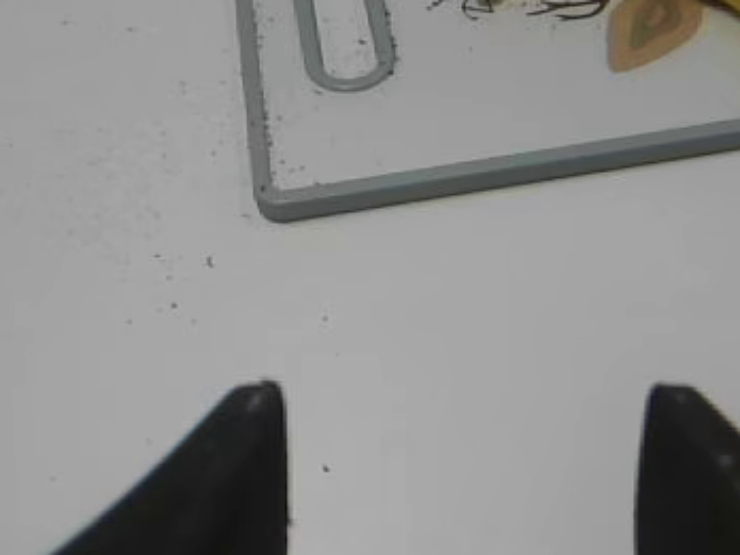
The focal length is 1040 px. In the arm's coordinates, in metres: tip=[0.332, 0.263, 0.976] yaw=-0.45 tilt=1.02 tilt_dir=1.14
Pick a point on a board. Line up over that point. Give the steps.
Board: pixel (398, 177)
Going straight down, the gripper lands: below the picture
Gap right in the picture ~ -0.028 m
Gap up in the picture ~ 0.212 m
Picture right, in the arm's axes = (cos(yaw), sin(yaw)) = (cos(-0.45), sin(-0.45)) = (0.900, -0.435)
Picture up, in the arm's axes = (-sin(yaw), cos(yaw)) = (0.435, 0.900)
Move = gap right * picture right + gap up * picture up = -0.028 * (0.900, -0.435) + 0.212 * (0.435, 0.900) = (0.067, 0.203) m
Target = tip + move = (0.332, 0.263) + (0.067, 0.203) = (0.399, 0.466) m
Distance to move = sqrt(0.067**2 + 0.203**2) = 0.214 m
Already lined up (within 0.02 m)? 0.214 >= 0.02, so no
